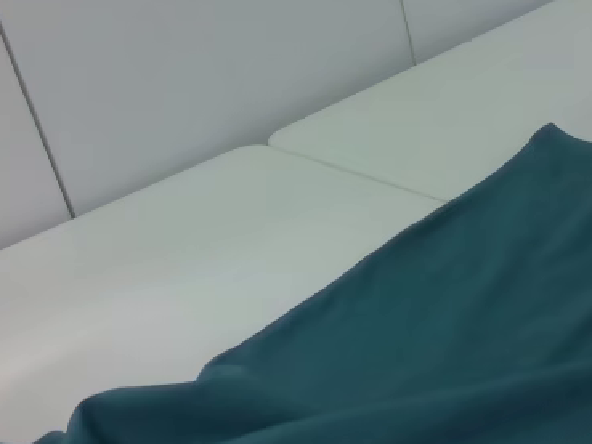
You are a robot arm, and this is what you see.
**Question:** If you measured from the camera, would pixel [376, 364] or pixel [310, 197] be closer?
**Answer:** Pixel [376, 364]

**Question:** If you measured from the camera, would pixel [249, 201] or pixel [437, 382] be closer?
**Answer:** Pixel [437, 382]

**Question:** If you measured from the camera, would pixel [429, 173] or pixel [477, 292] be closer?
**Answer:** Pixel [477, 292]

**Question:** What depth would a depth sensor at the camera report for pixel [528, 391]? Measure in meters.
**Answer:** Roughly 0.445 m

**Question:** Compute the norm of the vector from pixel [376, 364] to pixel [249, 201]. Measure in meters.
**Answer:** Roughly 0.291 m

**Question:** What's the length of the vector from pixel [310, 197] to pixel [437, 382]? Measure in meters.
**Answer:** Roughly 0.285 m

**Question:** Between pixel [528, 391] and pixel [477, 292], what's the distance? Measure in meters.
**Answer:** Roughly 0.103 m

